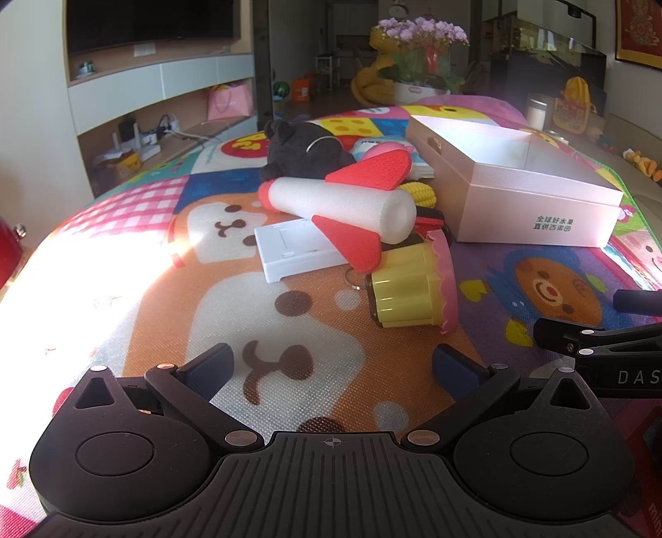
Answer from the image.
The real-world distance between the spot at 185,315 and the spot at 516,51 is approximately 102.2 inches.
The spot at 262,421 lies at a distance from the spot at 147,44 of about 70.8 inches.
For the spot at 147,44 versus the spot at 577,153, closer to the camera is the spot at 577,153.
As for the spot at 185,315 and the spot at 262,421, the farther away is the spot at 185,315.
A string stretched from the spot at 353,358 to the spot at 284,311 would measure 2.0 inches.
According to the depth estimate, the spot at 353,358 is 6.1 inches from the camera.
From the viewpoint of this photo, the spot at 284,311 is 7.1 inches away.
